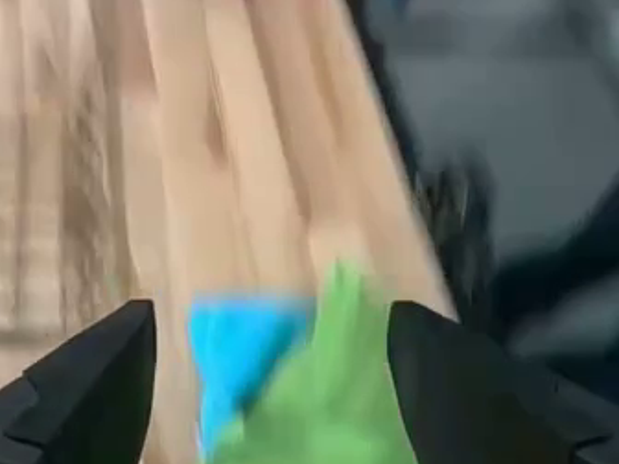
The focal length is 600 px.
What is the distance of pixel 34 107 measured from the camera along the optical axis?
0.39m

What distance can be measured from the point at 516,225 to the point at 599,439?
1.69 m

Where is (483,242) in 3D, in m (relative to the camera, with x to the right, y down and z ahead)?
(0.121, 0.007, 0.444)

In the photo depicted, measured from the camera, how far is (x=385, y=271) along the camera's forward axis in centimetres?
43.3

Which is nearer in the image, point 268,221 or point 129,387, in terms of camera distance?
point 129,387

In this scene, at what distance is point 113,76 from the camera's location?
42.2cm

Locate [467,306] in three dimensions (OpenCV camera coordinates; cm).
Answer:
(10.9, 5.3, 44.0)

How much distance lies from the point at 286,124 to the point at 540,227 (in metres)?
1.39

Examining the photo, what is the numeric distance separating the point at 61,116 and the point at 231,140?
12.1 cm

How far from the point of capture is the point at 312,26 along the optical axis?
1.666 ft

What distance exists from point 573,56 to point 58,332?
2.09m

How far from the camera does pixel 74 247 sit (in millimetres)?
361

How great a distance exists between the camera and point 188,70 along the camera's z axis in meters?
0.45

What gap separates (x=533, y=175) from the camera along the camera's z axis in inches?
69.65

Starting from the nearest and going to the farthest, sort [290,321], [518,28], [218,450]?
[218,450]
[290,321]
[518,28]

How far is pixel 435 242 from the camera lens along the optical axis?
0.46 metres

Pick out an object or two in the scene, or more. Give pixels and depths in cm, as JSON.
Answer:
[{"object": "green microfiber towel", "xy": [323, 433], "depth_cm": 33.9}]

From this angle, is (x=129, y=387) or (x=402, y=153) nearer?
(x=129, y=387)
